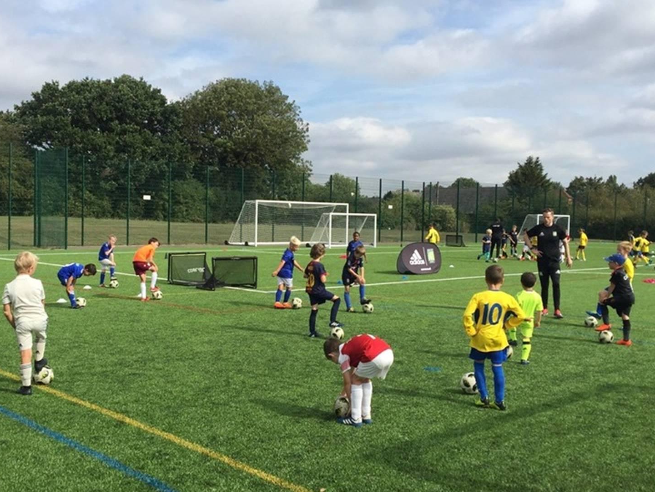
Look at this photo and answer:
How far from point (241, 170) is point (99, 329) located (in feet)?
113

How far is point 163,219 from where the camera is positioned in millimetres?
40648

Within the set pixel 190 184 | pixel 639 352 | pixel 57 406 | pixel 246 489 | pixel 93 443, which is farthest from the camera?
pixel 190 184

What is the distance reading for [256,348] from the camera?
9.84m

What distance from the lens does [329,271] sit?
80.0 feet

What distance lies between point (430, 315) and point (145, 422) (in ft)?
27.2

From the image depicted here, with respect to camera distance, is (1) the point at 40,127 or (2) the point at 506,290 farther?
(1) the point at 40,127

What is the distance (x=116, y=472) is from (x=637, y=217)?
67518 millimetres

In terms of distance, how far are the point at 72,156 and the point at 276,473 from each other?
3566 centimetres

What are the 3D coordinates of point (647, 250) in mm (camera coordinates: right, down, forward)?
(15101, 225, 33212)

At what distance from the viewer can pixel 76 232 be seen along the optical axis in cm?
3718

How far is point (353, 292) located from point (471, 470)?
41.4 feet

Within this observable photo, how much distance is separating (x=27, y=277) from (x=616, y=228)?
2578 inches

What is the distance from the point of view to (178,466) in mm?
5167

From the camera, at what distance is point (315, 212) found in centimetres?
4613

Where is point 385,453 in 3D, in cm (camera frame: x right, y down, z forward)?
(46, 167, 558)

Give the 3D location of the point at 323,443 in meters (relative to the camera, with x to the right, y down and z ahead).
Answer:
(-0.04, 1.65, 5.80)

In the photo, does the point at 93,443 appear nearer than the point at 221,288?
Yes

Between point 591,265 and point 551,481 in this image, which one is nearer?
point 551,481

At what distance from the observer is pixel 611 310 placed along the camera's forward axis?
15.4 m

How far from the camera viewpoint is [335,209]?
48.6 m

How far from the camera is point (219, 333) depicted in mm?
10987

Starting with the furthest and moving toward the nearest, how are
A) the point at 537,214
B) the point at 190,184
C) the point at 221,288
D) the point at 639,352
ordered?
the point at 537,214 > the point at 190,184 > the point at 221,288 > the point at 639,352
